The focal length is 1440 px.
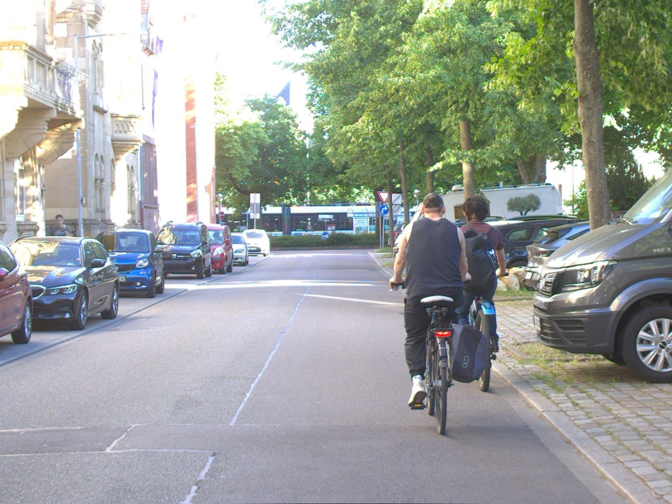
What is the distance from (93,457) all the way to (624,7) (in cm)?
1018

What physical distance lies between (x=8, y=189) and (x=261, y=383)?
19.9 meters

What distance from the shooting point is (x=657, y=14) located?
16.4m

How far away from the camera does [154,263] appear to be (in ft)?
106

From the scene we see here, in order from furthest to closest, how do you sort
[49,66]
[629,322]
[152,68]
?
[152,68] → [49,66] → [629,322]

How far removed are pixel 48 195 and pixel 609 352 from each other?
25.7 m

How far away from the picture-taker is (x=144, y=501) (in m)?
8.05

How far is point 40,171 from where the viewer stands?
36.2 m

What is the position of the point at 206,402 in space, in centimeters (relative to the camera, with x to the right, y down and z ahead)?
(-113, 130, 1255)

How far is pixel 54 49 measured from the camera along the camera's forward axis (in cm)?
3204

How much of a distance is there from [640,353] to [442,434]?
9.12 ft

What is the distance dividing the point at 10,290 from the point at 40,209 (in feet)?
61.6

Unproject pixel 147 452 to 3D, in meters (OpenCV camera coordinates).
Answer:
(-1.29, 1.36, 9.85)

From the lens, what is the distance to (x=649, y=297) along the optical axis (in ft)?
41.8

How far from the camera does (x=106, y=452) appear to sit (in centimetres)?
980

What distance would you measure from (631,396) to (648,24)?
580 centimetres

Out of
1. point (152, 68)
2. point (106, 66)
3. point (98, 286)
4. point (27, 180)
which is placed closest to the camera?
point (98, 286)

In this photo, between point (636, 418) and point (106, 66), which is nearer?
point (636, 418)

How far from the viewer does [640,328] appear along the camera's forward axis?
42.1ft

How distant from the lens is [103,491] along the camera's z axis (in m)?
8.37

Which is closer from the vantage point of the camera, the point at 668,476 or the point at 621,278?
the point at 668,476

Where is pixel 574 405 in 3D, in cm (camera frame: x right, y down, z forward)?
(196, 126, 1185)

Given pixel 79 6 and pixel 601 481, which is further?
pixel 79 6
